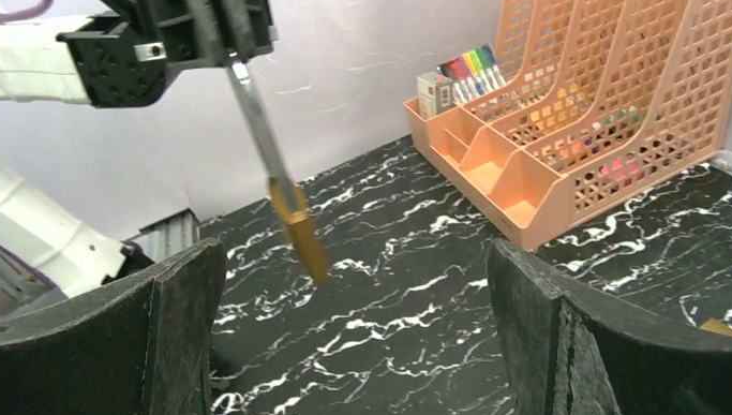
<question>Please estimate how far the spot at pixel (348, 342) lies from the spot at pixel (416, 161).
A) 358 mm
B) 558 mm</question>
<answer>A)</answer>
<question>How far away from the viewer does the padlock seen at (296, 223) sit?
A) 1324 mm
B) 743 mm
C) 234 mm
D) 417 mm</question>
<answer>C)</answer>
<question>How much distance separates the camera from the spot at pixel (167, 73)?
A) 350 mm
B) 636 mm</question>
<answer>A)</answer>
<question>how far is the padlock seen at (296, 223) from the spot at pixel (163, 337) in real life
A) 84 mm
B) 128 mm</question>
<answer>B)</answer>
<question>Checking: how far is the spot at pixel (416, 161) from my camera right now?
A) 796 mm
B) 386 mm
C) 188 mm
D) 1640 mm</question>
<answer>A)</answer>
